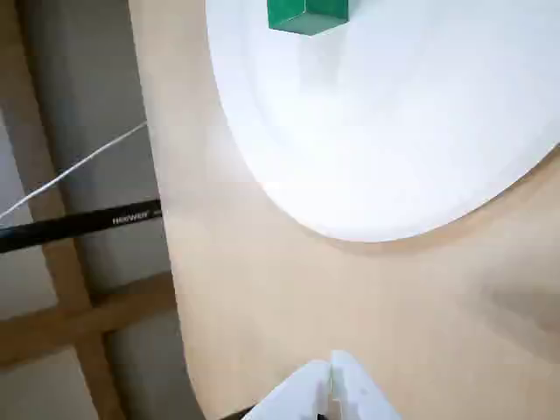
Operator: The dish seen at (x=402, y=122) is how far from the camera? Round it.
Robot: 4 inches
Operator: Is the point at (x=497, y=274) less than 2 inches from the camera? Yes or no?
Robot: No
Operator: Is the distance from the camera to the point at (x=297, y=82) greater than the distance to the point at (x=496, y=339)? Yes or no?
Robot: Yes
